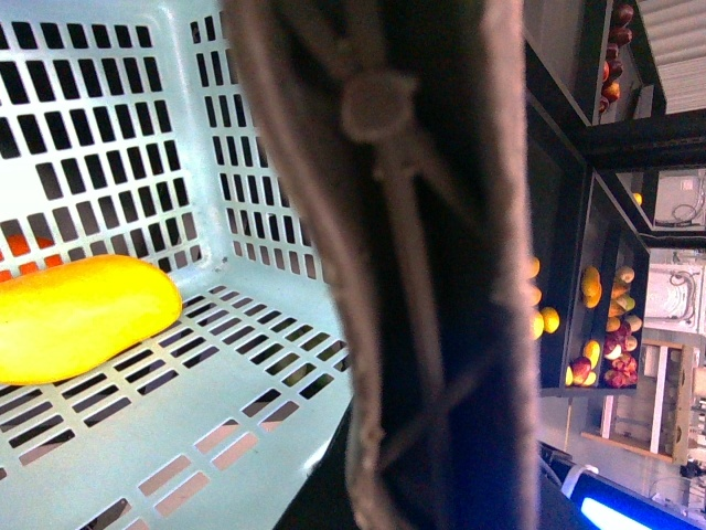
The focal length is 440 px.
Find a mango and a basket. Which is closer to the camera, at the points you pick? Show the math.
Mango: pixel (77, 316), depth ≈ 24.2 cm
Basket: pixel (276, 292), depth ≈ 32.9 cm
Compare the depths: 24.2 < 32.9
Closer: mango
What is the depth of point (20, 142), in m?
0.244
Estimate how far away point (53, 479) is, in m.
0.203
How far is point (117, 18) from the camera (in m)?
0.261
